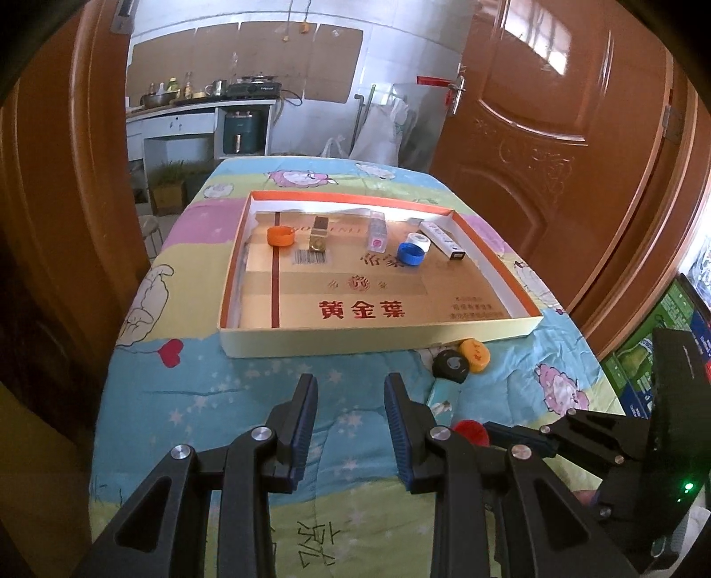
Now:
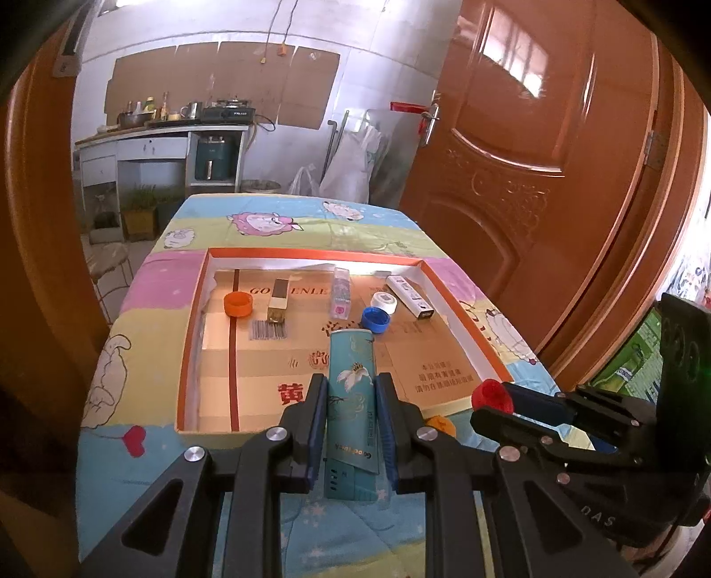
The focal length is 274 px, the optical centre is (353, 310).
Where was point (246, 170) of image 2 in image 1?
[274, 143]
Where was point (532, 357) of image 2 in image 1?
[559, 308]
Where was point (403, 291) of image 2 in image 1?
[436, 234]
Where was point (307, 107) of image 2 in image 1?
[333, 81]
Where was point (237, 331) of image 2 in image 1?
[279, 257]
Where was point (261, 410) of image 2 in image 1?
[301, 322]
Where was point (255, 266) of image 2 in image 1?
[295, 209]
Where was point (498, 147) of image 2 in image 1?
[524, 117]
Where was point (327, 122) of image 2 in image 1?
[354, 96]
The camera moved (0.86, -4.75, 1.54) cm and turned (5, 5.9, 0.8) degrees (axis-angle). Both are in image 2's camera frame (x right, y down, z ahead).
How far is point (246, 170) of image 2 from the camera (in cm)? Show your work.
In image 1: (274, 143)
Lens distortion: too large to triangulate
Estimated depth ~ 169.1 cm
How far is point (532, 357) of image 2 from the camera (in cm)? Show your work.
In image 1: (559, 308)
Lens distortion: too large to triangulate
Estimated depth ~ 34.0 cm
